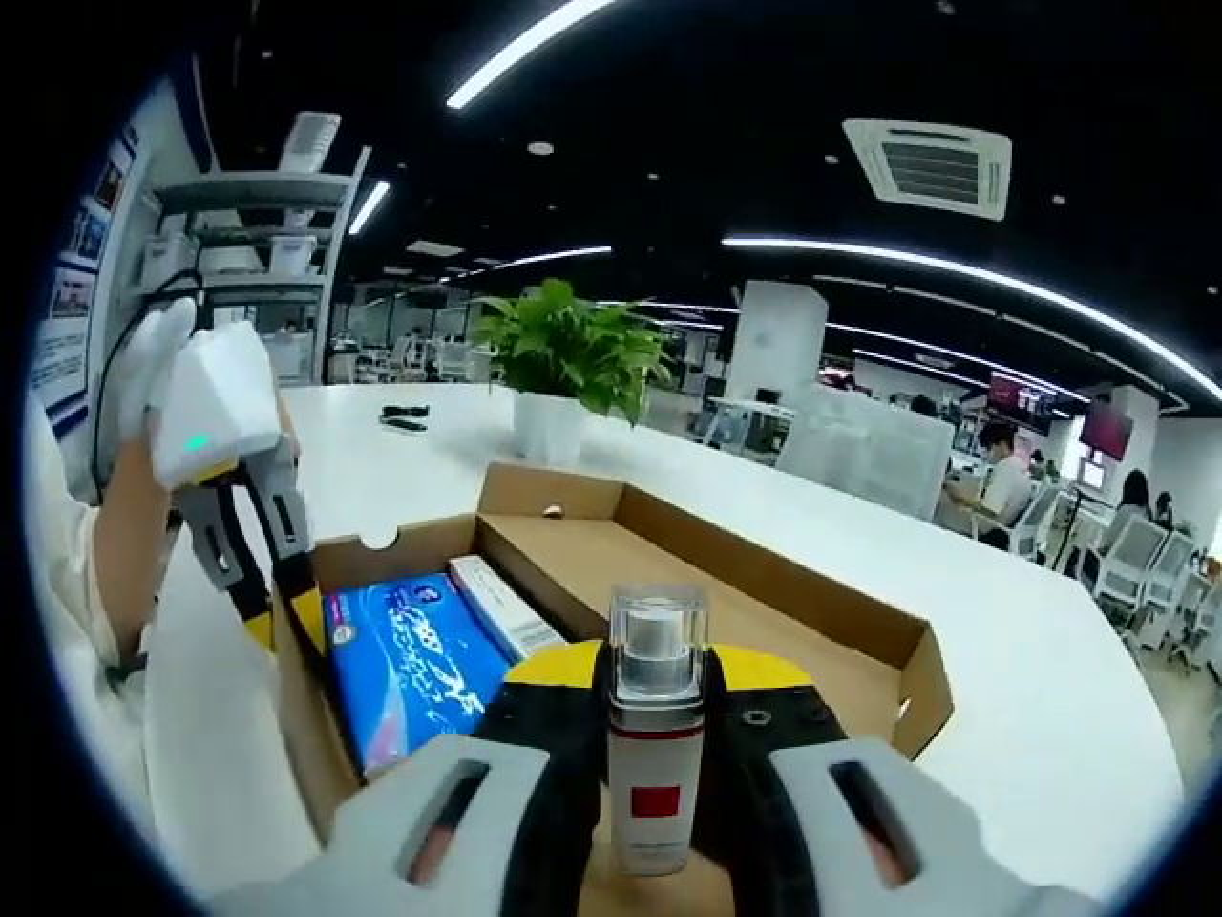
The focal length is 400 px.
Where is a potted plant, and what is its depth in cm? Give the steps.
Location: (575, 358)
Opposite edges: (510, 387), (657, 334)
Apparent size = √((657 − 510)² + (387 − 334)²) = 156 px
Real size ≈ 28.2 cm
Depth = focal length × real size ÷ apparent size = 400 × 28.2 ÷ 156 = 72.3 cm
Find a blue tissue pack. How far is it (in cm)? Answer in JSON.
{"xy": [417, 667], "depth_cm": 15.9}
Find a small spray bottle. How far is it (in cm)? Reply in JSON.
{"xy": [659, 625], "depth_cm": 10.0}
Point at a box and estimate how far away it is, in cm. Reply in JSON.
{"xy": [871, 658], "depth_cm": 22.7}
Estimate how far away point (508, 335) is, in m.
0.654
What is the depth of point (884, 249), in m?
2.670
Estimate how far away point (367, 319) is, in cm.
432.8
